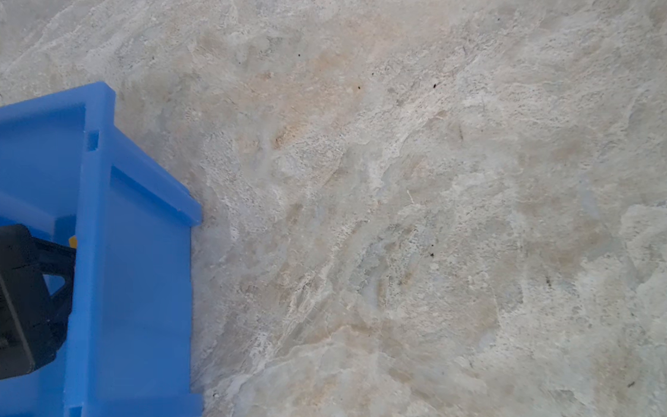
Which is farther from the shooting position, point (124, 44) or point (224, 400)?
point (124, 44)

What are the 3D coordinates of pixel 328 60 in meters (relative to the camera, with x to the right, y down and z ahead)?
(-0.003, -0.115, 0.358)

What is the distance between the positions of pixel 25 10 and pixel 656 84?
59.7 centimetres

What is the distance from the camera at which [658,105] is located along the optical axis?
0.28 meters

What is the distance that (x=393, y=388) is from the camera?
0.26 m

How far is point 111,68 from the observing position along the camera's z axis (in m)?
0.41

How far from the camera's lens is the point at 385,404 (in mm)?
252

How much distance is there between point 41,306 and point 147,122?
0.710 ft

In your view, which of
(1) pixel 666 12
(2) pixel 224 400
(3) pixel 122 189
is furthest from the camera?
(1) pixel 666 12

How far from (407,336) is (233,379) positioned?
12.7cm

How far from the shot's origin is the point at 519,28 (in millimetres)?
329

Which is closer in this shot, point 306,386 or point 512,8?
point 306,386

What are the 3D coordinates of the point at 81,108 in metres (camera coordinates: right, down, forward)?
(-0.144, -0.052, 0.247)

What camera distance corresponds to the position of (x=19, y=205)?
0.32 meters

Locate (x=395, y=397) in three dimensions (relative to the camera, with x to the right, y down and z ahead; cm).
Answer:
(4.1, 11.8, 25.2)

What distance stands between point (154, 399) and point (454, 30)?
0.33 m

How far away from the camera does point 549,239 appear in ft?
0.88

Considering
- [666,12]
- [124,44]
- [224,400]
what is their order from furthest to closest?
[124,44], [666,12], [224,400]

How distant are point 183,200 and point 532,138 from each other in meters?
0.26

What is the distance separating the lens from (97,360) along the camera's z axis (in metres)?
0.20

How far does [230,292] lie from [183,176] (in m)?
0.11

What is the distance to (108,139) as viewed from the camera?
239 millimetres

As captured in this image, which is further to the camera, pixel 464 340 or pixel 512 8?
pixel 512 8
